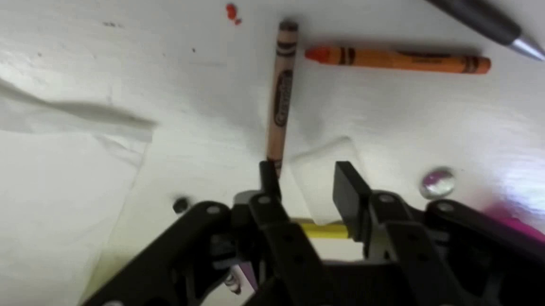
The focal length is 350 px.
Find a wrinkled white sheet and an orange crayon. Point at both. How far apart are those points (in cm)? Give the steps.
Wrinkled white sheet: pixel (34, 192), depth ≈ 17.5 cm
Orange crayon: pixel (408, 60), depth ≈ 15.1 cm
Difference in the image plane ≈ 18.7 cm
Depth difference = 17.5 - 15.1 = 2.4 cm
Total distance = sqrt(difference in the image plane^2 + depth difference^2) = sqrt(18.7^2 + 2.4^2) = 18.9 cm
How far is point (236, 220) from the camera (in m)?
0.122
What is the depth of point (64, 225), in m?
0.188
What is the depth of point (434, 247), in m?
0.093
